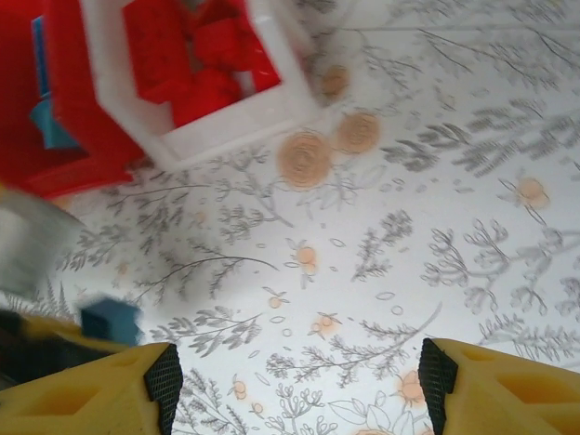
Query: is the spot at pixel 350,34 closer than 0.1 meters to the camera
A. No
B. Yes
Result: A
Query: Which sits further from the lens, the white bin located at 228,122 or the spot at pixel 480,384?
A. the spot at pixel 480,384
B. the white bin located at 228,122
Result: B
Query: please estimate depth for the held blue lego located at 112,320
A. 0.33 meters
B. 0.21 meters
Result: B
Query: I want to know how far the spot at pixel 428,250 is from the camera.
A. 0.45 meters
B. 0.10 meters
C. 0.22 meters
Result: C
